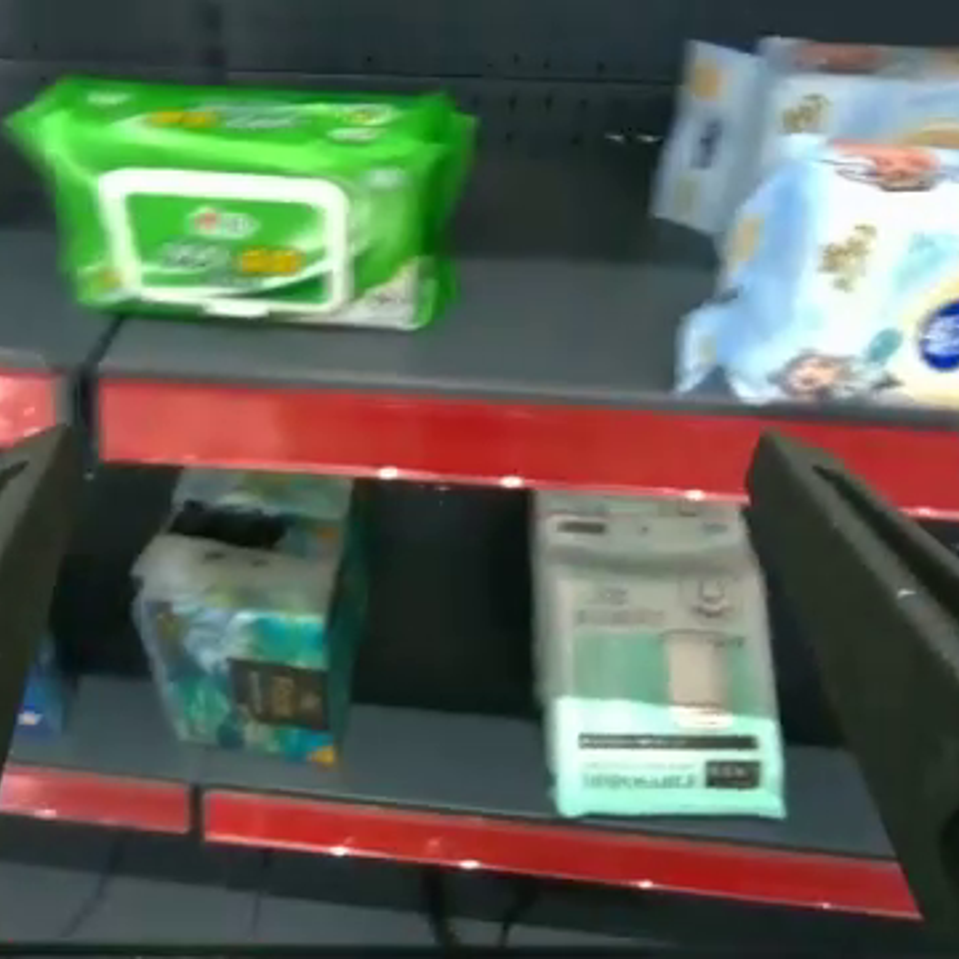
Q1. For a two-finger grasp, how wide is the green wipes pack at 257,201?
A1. Around 10.6 cm

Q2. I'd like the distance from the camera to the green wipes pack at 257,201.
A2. Around 39.2 cm

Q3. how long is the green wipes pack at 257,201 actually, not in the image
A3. Around 18.6 cm

